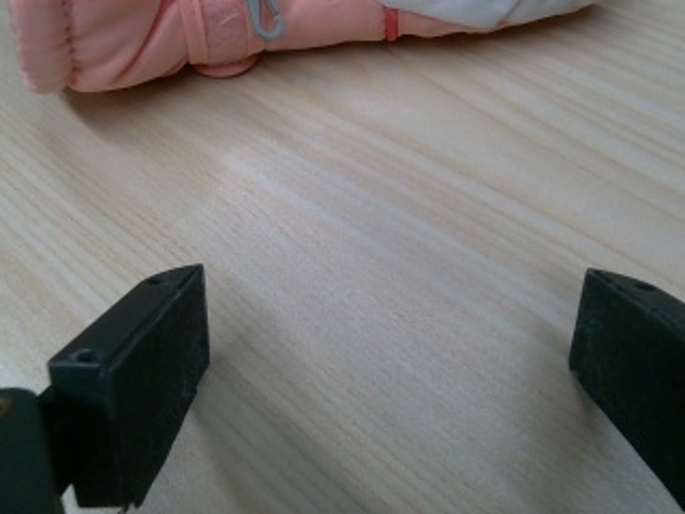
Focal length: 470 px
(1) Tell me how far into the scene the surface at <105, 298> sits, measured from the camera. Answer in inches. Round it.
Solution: 4
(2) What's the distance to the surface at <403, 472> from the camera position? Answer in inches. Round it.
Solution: 4
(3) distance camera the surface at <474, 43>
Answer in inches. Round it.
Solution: 6
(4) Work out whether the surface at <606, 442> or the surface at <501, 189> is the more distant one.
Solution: surface at <501, 189>
